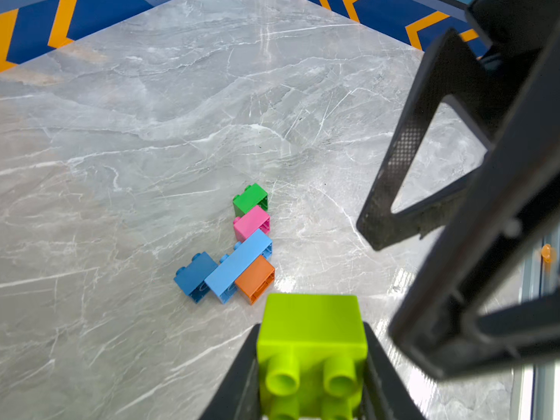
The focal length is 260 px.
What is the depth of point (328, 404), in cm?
7.6
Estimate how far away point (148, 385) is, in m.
0.202
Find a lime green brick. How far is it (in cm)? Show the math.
Pixel: (311, 343)
Edge pixels: (257, 359), (365, 359)
Size in the image = 365 - 257 = 108 px
Physical size ≈ 3.1 cm
Depth = focal length * physical size / size in the image = 260 * 3.1 / 108 = 7.5 cm
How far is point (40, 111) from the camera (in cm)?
32.6
